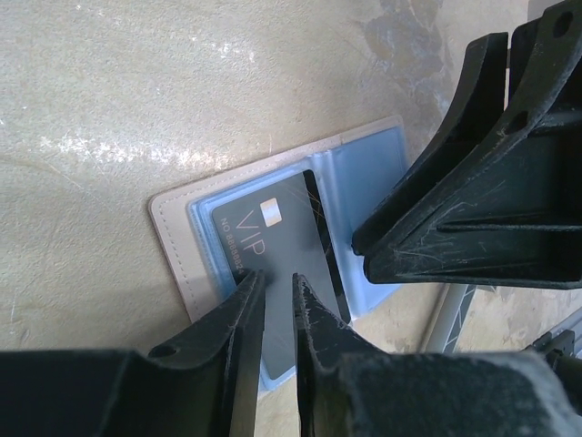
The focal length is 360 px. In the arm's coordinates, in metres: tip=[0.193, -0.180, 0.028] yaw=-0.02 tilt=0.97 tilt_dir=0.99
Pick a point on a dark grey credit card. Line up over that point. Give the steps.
Dark grey credit card: at (274, 231)
Spot straight below the gripper: (256, 273)
Gap right in the image ~ 0.010 m
Gap up in the image ~ 0.018 m
Image right, in the arm's axes = (cos(yaw), sin(yaw)) = (cos(-0.02), sin(-0.02)) = (1.000, -0.020)
Image up, in the arm's axes = (-sin(yaw), cos(yaw)) = (0.020, 1.000)
Move = gap right * image right + gap up * image up = 0.010 * (1.000, -0.020) + 0.018 * (0.020, 1.000) = (0.010, 0.018) m
New position = tip + move = (0.193, -0.180) + (0.010, 0.018) = (0.203, -0.162) m
Length of the move = sqrt(0.010**2 + 0.018**2) = 0.021 m
Lined up already (within 0.02 m)? 0.021 >= 0.02, so no
